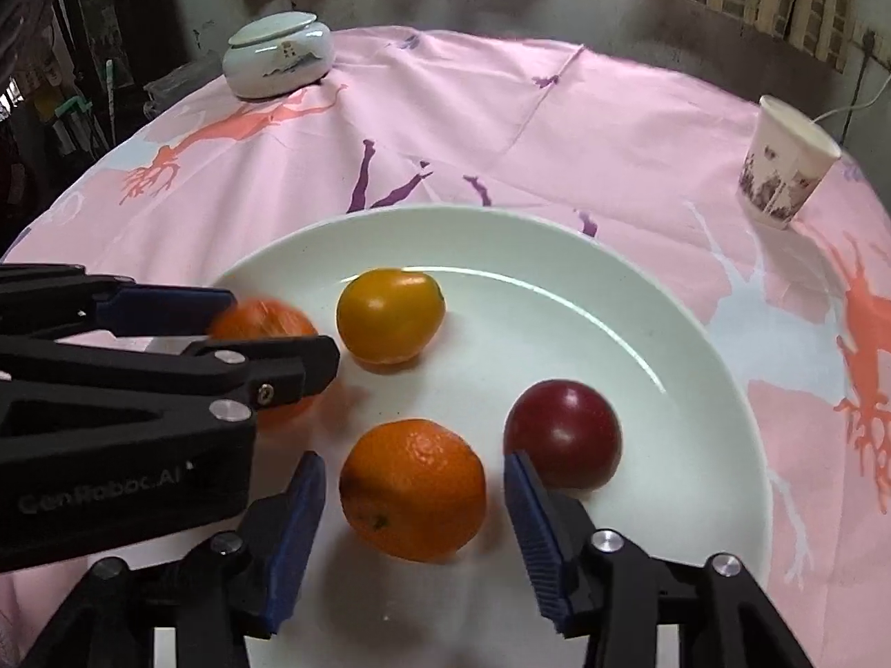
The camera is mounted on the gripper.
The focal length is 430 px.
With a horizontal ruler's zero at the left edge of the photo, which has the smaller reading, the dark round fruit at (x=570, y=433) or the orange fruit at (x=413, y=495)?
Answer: The orange fruit
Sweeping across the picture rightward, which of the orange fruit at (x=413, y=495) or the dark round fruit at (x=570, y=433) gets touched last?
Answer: The dark round fruit
